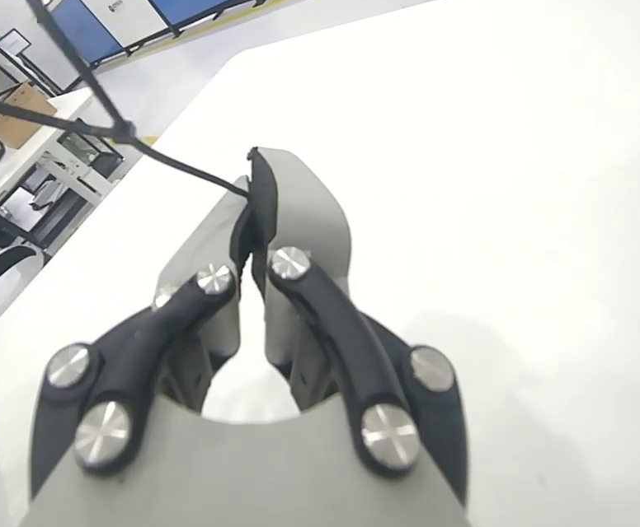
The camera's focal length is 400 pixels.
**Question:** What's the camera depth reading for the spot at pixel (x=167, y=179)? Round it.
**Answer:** 18 inches.

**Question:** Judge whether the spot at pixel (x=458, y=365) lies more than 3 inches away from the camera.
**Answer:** Yes.

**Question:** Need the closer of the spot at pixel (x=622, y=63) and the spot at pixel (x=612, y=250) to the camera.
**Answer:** The spot at pixel (x=612, y=250).

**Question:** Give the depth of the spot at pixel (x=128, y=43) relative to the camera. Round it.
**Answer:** 140 inches.

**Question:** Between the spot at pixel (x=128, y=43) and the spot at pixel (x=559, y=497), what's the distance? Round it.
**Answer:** 190 inches.

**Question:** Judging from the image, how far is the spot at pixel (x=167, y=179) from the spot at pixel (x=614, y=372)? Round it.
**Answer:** 17 inches.

